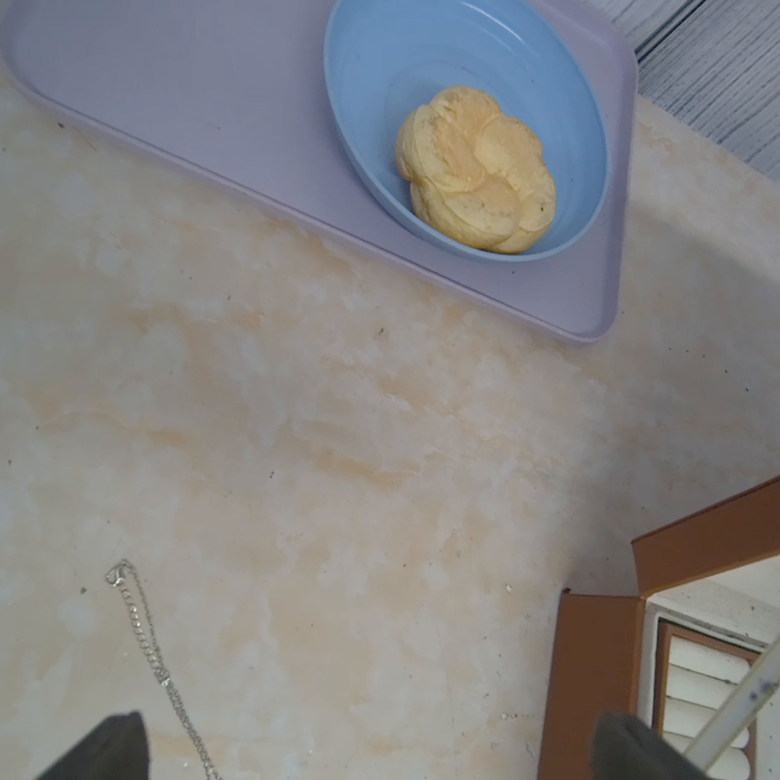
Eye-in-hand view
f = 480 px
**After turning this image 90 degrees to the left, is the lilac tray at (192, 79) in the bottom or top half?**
Bottom.

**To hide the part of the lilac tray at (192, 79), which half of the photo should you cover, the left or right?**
Left.

